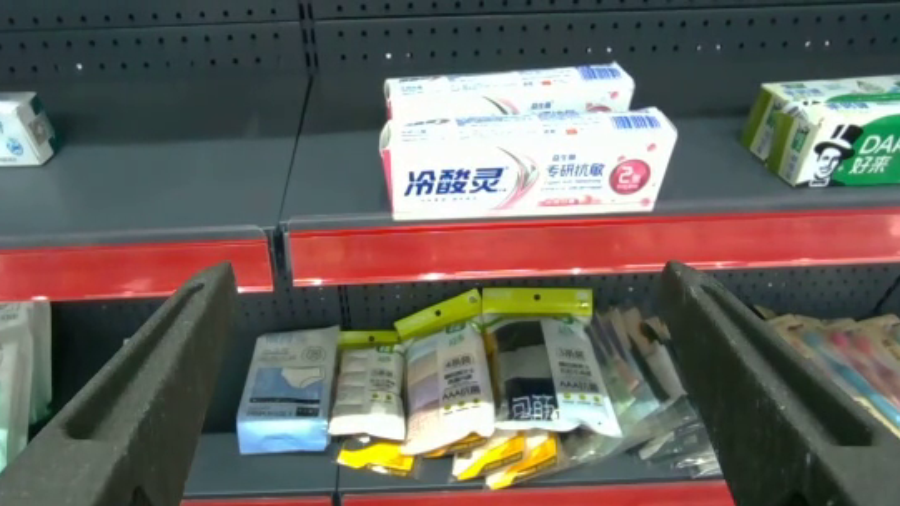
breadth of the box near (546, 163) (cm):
6.3
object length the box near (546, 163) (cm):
18.2
